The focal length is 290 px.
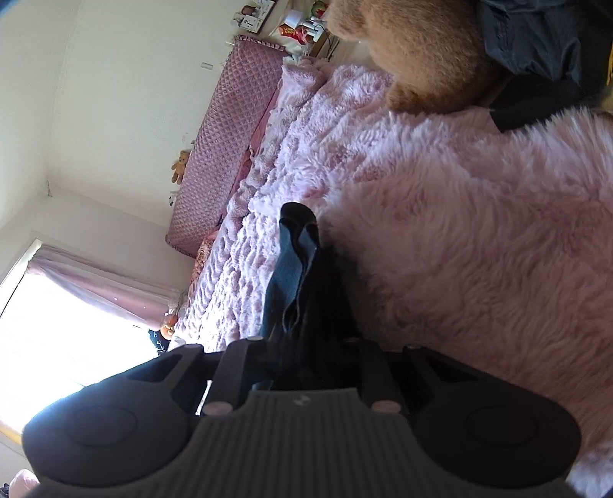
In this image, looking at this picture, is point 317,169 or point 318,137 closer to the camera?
point 317,169

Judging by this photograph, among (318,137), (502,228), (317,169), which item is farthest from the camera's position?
(318,137)

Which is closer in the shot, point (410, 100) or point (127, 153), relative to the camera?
point (410, 100)

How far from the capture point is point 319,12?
1169 mm

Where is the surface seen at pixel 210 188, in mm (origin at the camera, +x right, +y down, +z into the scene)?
(-758, -564, 2225)

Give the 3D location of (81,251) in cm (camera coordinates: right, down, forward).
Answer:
(-196.0, -5.4, 199.8)

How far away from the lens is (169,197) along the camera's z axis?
2.544m

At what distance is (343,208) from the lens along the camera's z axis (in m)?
0.178

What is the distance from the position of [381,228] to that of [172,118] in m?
2.554

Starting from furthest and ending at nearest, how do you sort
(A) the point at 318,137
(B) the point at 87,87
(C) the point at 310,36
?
(B) the point at 87,87 → (C) the point at 310,36 → (A) the point at 318,137

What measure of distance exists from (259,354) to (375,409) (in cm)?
4.6

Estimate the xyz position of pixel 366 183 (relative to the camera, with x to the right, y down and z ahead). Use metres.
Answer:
(0.041, -0.048, 0.180)

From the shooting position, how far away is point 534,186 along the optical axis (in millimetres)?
86

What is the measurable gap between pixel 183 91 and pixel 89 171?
132.5cm

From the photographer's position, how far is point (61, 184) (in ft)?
7.375

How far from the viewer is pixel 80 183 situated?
7.531 ft

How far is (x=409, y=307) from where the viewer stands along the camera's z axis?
0.118 m

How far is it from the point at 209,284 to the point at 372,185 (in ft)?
3.937

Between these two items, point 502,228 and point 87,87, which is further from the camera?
point 87,87

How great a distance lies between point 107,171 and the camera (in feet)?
7.519

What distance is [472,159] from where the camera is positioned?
115mm

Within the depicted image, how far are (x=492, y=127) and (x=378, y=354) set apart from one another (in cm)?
14.7

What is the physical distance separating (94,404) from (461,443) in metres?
0.081
